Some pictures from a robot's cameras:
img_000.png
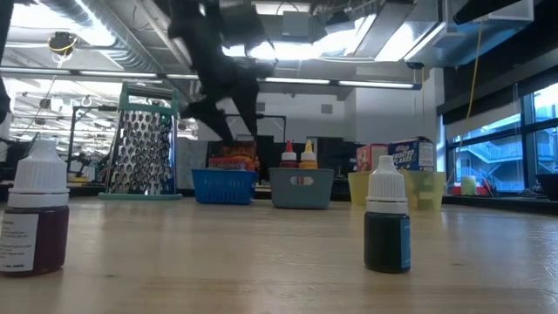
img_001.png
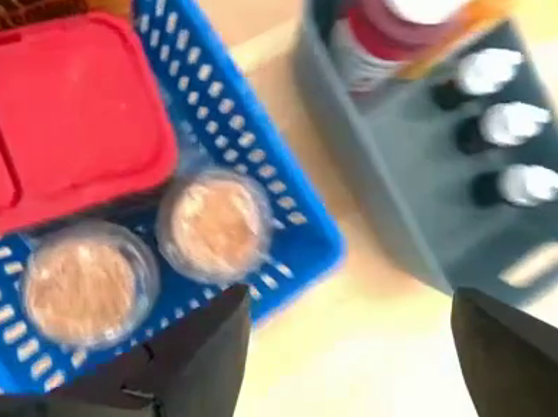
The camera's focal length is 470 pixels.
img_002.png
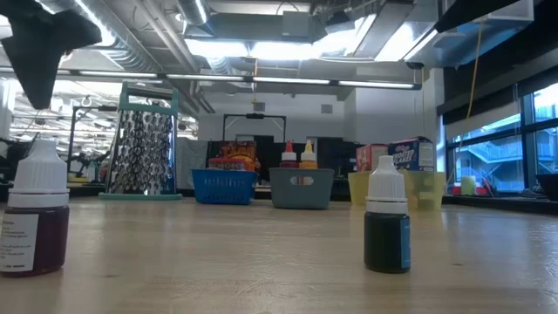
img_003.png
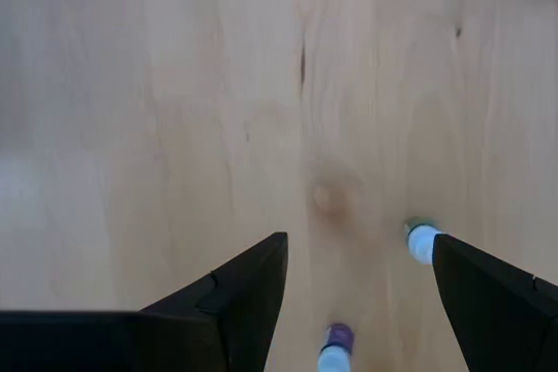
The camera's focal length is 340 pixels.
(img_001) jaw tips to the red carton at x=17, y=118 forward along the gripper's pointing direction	1.9 centimeters
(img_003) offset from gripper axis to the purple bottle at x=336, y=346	left: 0.6 centimeters and down: 9.1 centimeters
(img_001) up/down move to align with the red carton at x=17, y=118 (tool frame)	up: 4.1 centimeters
